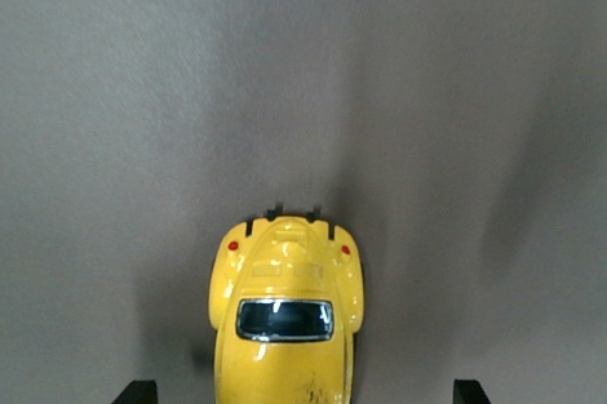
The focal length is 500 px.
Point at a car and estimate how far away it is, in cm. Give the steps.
Position in the image: (287, 275)
Edge pixels: (215, 357), (353, 357)
Span in pixels = 353 - 215 = 138 px
Real span ≈ 3.8 cm
Depth = focal length × real span / span in pixels = 500 × 3.8 / 138 = 13.8 cm
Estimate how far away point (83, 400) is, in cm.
17.0
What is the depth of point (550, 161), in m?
0.15
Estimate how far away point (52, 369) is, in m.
0.17
